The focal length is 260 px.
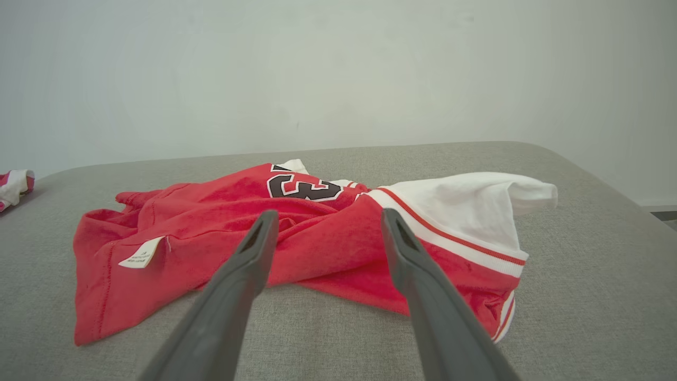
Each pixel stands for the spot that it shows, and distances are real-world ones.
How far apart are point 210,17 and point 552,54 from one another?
70.8cm

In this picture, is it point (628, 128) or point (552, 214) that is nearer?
point (552, 214)

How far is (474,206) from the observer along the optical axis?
0.597ft

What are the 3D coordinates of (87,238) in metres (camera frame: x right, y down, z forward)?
(-0.258, 0.028, 0.256)

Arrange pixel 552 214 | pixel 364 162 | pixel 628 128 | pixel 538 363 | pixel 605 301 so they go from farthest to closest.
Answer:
pixel 628 128 > pixel 364 162 > pixel 552 214 > pixel 605 301 > pixel 538 363

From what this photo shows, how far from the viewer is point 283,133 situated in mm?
642

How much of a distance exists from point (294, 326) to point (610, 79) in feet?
2.608

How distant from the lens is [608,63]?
1.676ft

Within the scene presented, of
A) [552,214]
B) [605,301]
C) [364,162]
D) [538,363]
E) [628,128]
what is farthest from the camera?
[628,128]

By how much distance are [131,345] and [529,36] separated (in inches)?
30.52

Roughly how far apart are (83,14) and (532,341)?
927 millimetres

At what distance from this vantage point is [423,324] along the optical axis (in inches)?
2.74

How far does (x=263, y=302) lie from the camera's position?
0.216 meters

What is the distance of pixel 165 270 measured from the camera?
0.217m

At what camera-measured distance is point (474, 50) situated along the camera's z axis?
52.1cm

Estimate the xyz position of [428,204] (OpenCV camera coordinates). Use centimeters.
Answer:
(6.4, -0.5, 18.5)

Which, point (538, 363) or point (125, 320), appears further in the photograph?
point (125, 320)

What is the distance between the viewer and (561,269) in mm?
222

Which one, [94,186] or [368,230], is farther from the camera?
[94,186]

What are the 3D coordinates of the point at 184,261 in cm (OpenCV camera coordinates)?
(-13.0, 4.2, 21.6)

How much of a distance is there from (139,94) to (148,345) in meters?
0.650

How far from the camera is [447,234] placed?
19.5 cm

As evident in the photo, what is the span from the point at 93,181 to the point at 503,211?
0.598 metres
